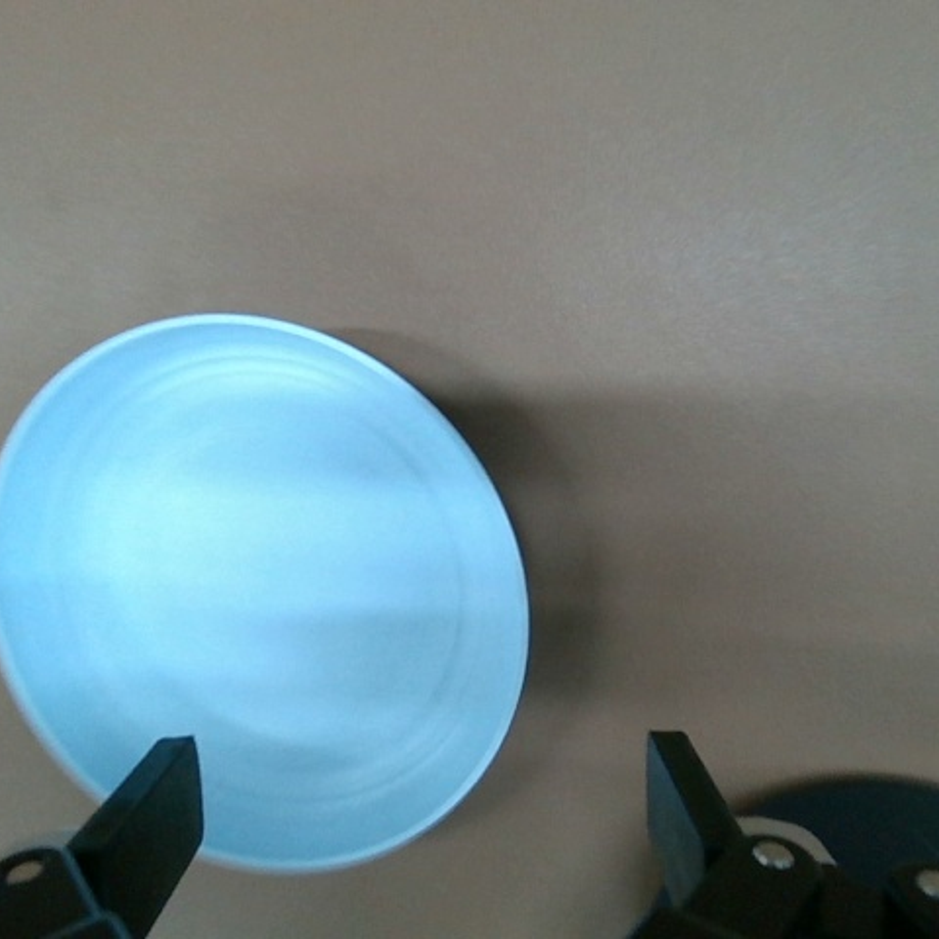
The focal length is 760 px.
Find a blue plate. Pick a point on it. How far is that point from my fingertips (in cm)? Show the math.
Where the fingertips would meet: pixel (424, 748), depth: about 16.4 cm
Blue plate: pixel (253, 585), depth: about 28.0 cm
Ahead = object depth - fingertip depth = 28.0 - 16.4 = 11.6 cm
Right of the fingertips: about -7.1 cm
Down from the fingertips: about -1.8 cm
Straight-line distance = sqrt(ahead^2 + right^2 + down^2) = sqrt(11.6^2 + (-7.1)^2 + (-1.8)^2) = 13.7 cm
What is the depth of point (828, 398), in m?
0.232
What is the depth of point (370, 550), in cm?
26.9
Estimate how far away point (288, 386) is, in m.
0.264
